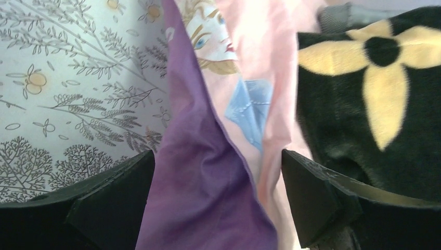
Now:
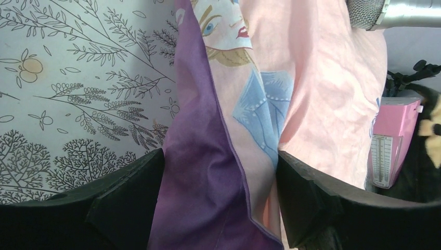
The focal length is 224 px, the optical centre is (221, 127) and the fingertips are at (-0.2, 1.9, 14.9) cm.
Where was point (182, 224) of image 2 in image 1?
[179, 216]
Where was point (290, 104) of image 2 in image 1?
[270, 107]
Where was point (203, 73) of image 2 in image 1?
[195, 81]
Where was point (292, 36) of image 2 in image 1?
[267, 49]
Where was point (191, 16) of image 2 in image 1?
[181, 33]
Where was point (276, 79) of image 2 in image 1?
[258, 86]
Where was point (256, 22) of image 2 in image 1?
[238, 38]
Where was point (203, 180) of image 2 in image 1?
[196, 177]
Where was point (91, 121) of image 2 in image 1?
[89, 128]
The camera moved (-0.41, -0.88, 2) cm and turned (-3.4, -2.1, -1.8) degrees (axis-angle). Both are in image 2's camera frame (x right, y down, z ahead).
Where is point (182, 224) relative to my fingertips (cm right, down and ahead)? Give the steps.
Same point in image 1: (179, 216)
Lens distortion: small
Without the rotation = (179, 216) rotated by (3.4, 2.1, 1.8) degrees = (186, 199)
Parallax in y = 199 - 224 = -25 px
Pixels from centre = 199 - 127 = 72 px
Depth = (focal length * move down - pixels from centre * move ahead) / parallax = (224 * (-0.88) - 72 * 2) / (-25) = (-197.12 - 144) / (-25) = -341.12 / (-25) = 13.6 cm
Right of the camera = (x - centre x) * depth / focal length = (182 - 221) * 13.6 / 224 = -2.4 cm
Down from the camera = (y - centre y) * depth / focal length = (224 - 127) * 13.6 / 224 = 5.9 cm
Offset = (right, down, depth) - fingertips = (-2.4, 5.9, 13.6) - (-0.2, 1.9, 14.9) = (-2.2, 4.0, -1.3) cm
Between the fingers? maybe
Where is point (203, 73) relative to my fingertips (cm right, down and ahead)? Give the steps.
Same point in image 1: (195, 81)
Lens distortion: small
Without the rotation = (195, 81) rotated by (3.4, 2.1, 1.8) degrees = (205, 66)
Parallax in y = 66 - 73 = -7 px, too small to triangulate
Estimated depth ~ 13.3 cm
Right of the camera = (x - centre x) * depth / focal length = (203 - 221) * 13.3 / 224 = -1.1 cm
Down from the camera = (y - centre y) * depth / focal length = (73 - 127) * 13.3 / 224 = -3.2 cm
Offset = (right, down, depth) - fingertips = (-1.1, -3.2, 13.3) - (-0.2, 1.9, 14.9) = (-0.9, -5.1, -1.6) cm
Between the fingers? no
